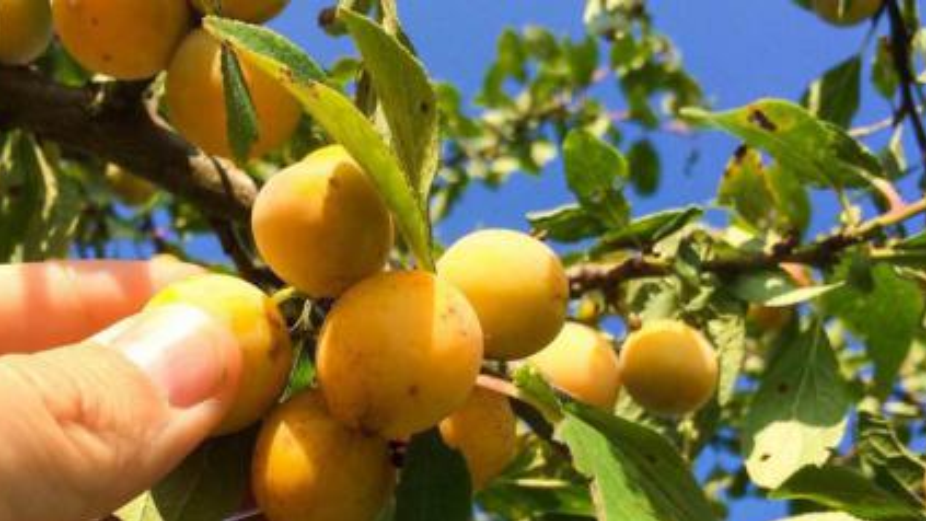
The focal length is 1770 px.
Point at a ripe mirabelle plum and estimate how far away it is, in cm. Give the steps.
Location: (399, 353)
Opposite edges: (338, 419), (456, 290)
Span in the image = sqrt((456 - 338)**2 + (419 - 290)**2) = 175 px
True span ~ 3.0 cm
Distance = focal length * true span / span in the image = 1770 * 3.0 / 175 = 30.3 cm
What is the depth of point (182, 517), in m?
0.327
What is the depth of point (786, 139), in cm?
42.4
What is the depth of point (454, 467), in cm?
33.1
